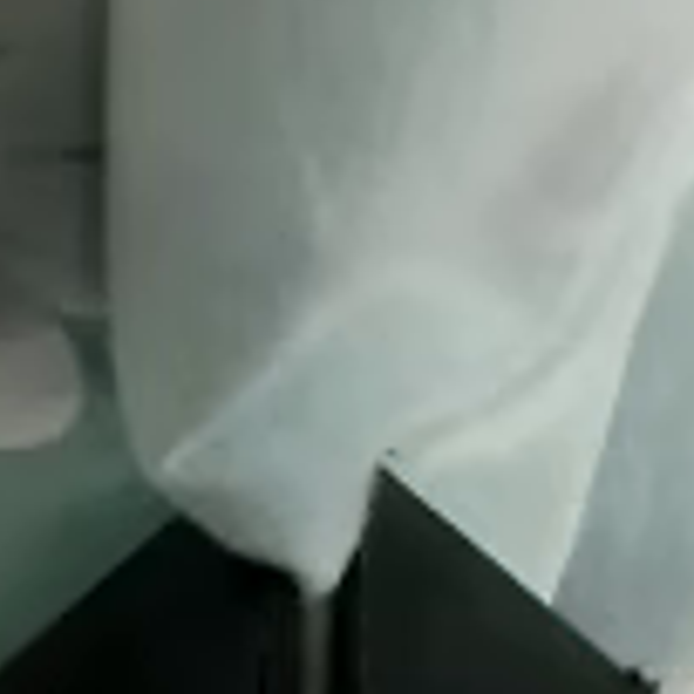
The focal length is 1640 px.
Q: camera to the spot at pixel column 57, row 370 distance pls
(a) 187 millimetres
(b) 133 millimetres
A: b
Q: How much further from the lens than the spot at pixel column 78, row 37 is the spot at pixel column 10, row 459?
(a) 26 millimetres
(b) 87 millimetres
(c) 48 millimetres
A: a
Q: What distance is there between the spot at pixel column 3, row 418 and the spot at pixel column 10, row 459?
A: 5 millimetres
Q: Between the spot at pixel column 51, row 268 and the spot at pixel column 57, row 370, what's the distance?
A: 12 millimetres
